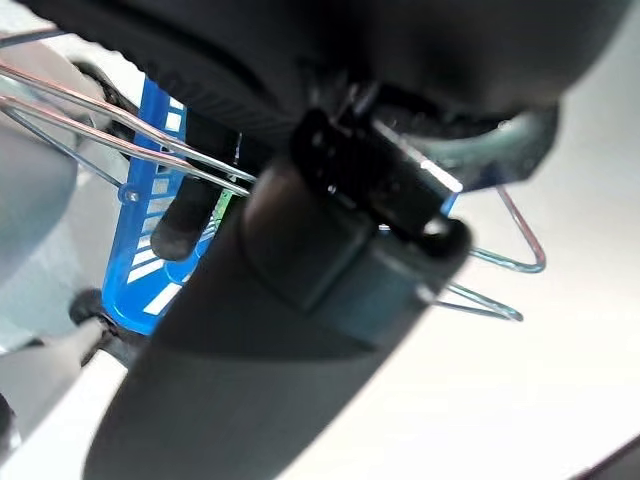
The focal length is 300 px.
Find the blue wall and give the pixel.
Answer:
(150, 260)

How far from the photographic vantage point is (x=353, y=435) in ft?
2.180

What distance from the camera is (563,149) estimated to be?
2.169 feet

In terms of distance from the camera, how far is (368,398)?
2.149 ft

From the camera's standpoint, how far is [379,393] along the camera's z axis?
660 mm

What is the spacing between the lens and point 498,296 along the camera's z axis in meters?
0.696

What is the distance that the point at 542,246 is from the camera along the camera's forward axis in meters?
0.704
